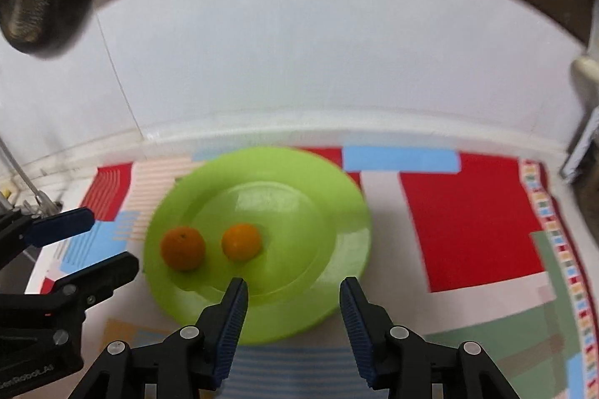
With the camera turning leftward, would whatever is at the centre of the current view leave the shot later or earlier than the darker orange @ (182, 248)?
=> earlier
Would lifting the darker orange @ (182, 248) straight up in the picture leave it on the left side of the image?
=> yes
